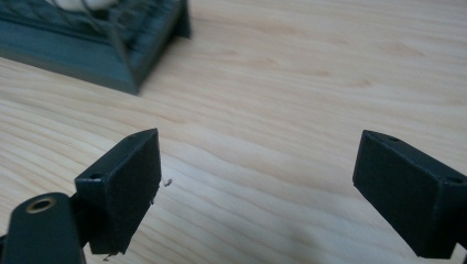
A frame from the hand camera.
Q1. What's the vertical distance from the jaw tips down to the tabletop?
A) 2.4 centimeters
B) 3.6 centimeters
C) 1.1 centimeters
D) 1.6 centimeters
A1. B

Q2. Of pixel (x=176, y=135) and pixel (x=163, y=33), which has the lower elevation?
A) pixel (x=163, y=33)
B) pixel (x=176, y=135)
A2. B

